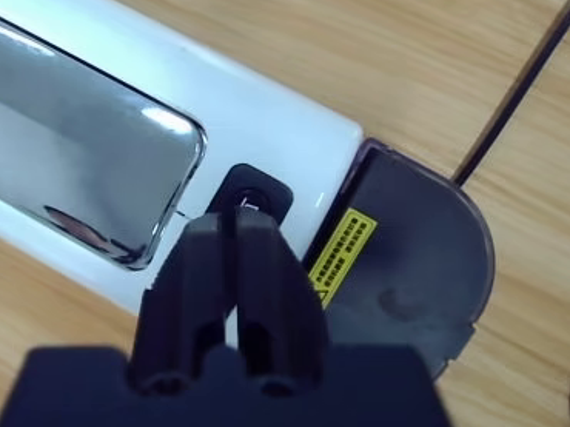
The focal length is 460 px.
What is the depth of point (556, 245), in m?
0.321
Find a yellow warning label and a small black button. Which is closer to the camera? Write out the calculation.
Yellow warning label: at (355, 228), depth ≈ 17.9 cm
Small black button: at (248, 187), depth ≈ 13.1 cm
Compare the depths: 13.1 < 17.9
Closer: small black button
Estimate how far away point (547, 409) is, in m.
0.334
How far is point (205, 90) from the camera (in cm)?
13.9
